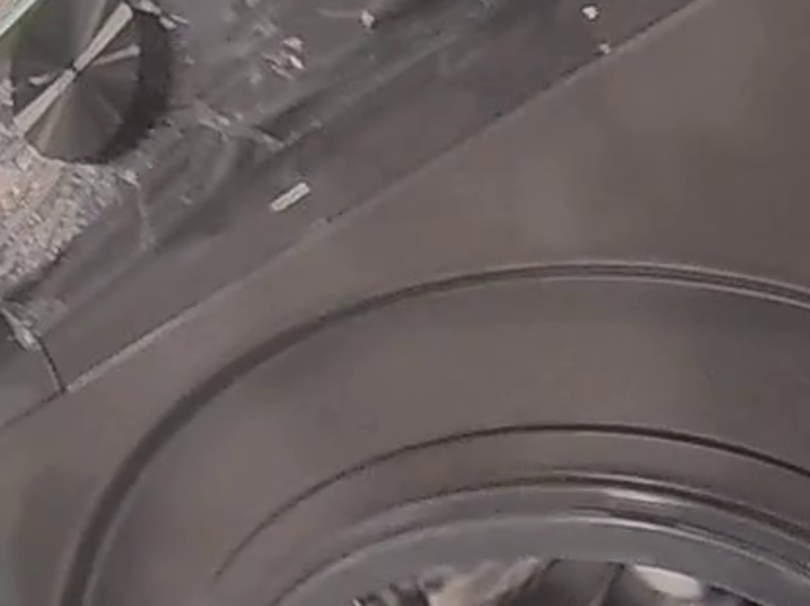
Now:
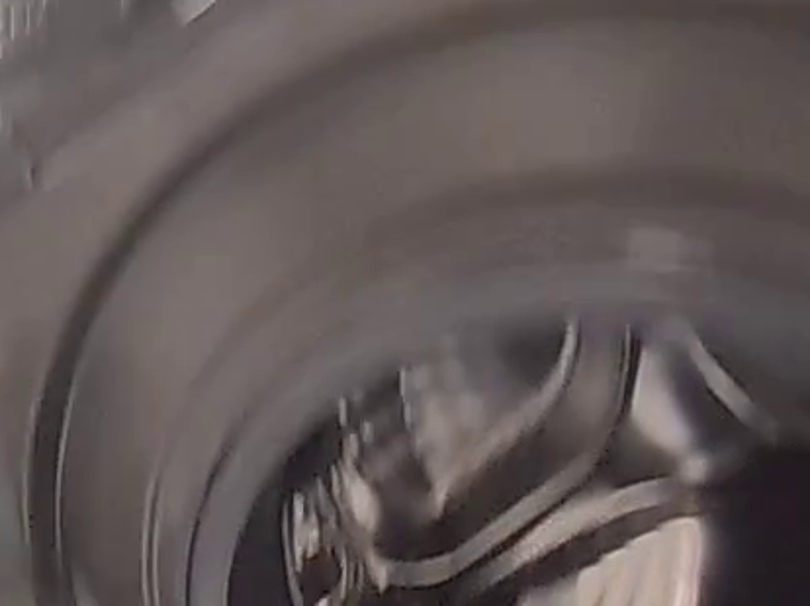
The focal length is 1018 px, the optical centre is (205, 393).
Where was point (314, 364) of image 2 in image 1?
[321, 576]
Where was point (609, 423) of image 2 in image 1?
[606, 583]
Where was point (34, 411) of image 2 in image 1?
[55, 590]
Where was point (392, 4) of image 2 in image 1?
[393, 260]
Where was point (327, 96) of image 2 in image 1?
[332, 337]
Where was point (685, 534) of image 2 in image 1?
out of view
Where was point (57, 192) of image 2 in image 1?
[80, 401]
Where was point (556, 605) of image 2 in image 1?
out of view
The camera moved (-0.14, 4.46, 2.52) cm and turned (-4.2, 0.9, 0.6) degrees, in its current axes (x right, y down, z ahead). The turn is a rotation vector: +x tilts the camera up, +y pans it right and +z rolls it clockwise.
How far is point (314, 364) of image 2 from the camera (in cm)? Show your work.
Match in image 1: (321, 576)
Lens distortion: small
Without the rotation = (321, 576) rotated by (4.2, -0.9, -0.6) degrees = (305, 498)
Parallax in y = 498 - 364 = 134 px
Pixels from centre = 498 - 393 = 105 px
Depth = (focal length * move down - pixels from centre * move ahead) / parallax = (1018 * 4.46 - 105 * 2.52) / 134 = (4540.28 - 264.6) / 134 = 4275.68 / 134 = 31.9 cm
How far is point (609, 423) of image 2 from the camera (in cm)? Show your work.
Match in image 1: (606, 583)
Lens distortion: too large to triangulate
Estimated depth ~ 56.4 cm
